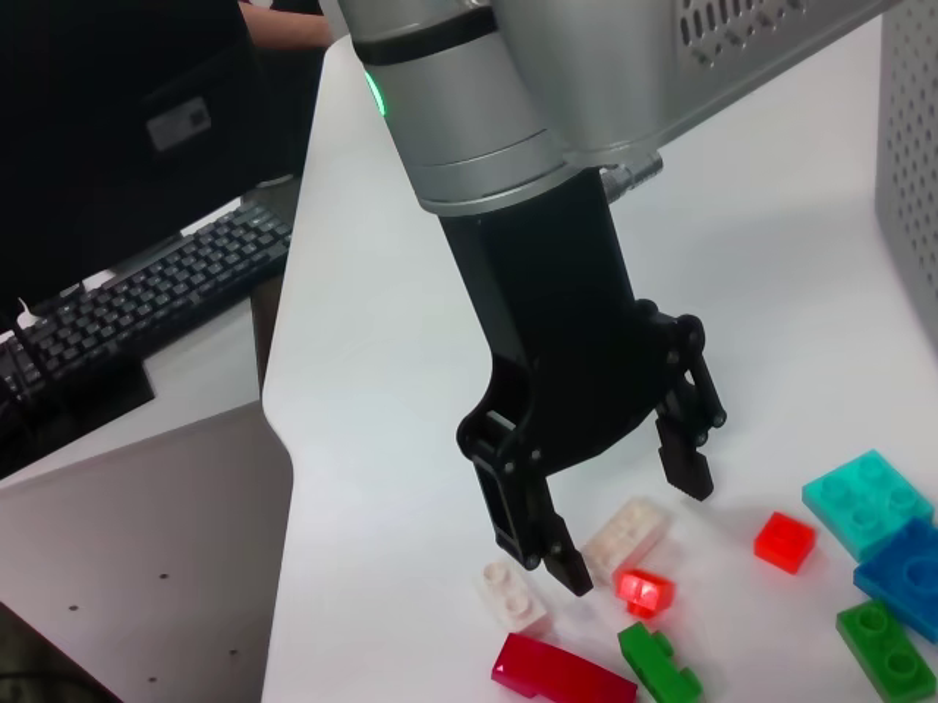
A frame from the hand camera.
(1) How much is the width of the red block seen at 645,592?
Solution: 2.1 cm
(2) How far away does the red block seen at 645,592 sit from the point where this was shot?
Solution: 31.1 cm
